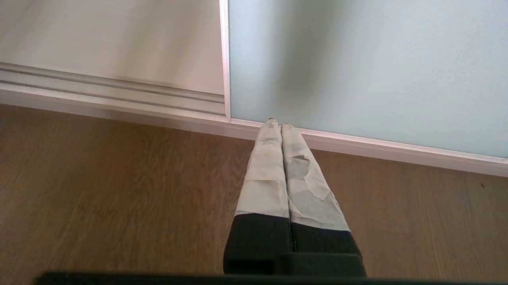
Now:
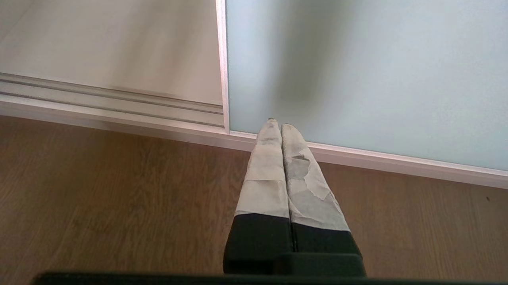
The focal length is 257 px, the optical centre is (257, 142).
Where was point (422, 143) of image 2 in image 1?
[418, 129]
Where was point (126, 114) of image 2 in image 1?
[129, 103]
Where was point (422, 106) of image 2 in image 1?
[417, 90]
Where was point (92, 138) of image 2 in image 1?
[96, 126]
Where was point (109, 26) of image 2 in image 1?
[112, 18]
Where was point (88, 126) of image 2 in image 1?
[92, 115]
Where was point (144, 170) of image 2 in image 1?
[147, 157]
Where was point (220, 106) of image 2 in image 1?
[222, 95]
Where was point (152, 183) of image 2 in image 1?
[156, 170]
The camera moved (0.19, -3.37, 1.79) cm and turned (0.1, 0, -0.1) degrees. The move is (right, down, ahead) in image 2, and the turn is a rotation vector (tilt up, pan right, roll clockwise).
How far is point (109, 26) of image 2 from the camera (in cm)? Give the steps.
Match in image 1: (112, 18)
Lens distortion: small
Without the rotation = (112, 18) rotated by (-0.1, 0, 0.1) degrees = (112, 18)
Shift in y = 18 - 26 = -8 px, too small to triangulate
Estimated depth ≈ 82.6 cm
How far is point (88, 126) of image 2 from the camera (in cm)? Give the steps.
Match in image 1: (92, 115)
Lens distortion: small
Without the rotation = (92, 115) rotated by (-0.1, 0, 0.1) degrees = (92, 115)
Shift in y = 115 - 126 = -11 px
Pixels from centre = 115 - 142 = -27 px
Depth = (focal length * move down - pixels from centre * move ahead) / shift = (257 * (-3.37) - (-27) * 1.79) / (-11) = (-866.09 - (-48.33)) / (-11) = -817.76 / (-11) = 74.3 cm
